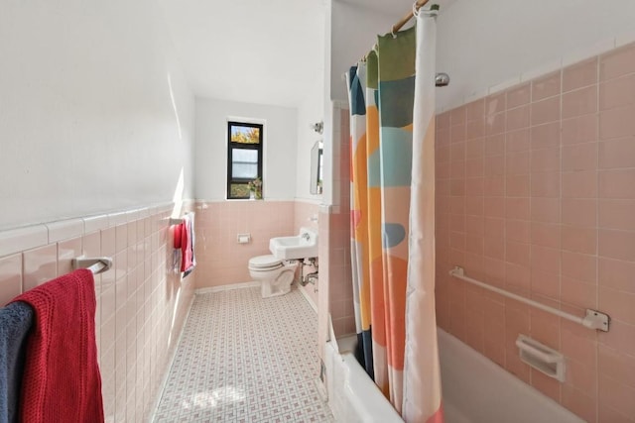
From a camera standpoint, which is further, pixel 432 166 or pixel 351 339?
pixel 351 339

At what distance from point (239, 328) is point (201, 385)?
632mm

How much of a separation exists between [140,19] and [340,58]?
108 centimetres

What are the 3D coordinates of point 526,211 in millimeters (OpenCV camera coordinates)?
(939, 0, 1050)

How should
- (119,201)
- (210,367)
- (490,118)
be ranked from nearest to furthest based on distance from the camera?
(119,201), (490,118), (210,367)

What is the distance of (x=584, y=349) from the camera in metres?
0.88

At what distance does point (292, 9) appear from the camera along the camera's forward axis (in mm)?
1518

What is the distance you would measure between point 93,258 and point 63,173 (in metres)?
0.28

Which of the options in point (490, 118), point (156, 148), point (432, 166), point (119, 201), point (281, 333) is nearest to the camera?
point (432, 166)

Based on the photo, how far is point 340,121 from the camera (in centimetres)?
143

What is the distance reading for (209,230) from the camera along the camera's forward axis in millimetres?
2920

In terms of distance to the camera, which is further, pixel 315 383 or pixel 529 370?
pixel 315 383

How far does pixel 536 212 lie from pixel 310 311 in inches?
81.2

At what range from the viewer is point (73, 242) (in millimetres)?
672

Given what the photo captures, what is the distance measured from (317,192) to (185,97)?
1.59m

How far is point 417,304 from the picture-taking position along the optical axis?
2.62 ft

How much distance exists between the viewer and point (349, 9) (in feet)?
4.62

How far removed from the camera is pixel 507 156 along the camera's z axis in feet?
3.66

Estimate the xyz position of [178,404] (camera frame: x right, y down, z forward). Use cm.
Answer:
(-83, 115, 139)

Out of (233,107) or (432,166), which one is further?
(233,107)

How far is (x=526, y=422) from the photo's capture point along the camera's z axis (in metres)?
0.99

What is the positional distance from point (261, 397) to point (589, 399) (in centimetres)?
154

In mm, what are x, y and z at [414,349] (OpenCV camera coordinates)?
(336, 479, 812)
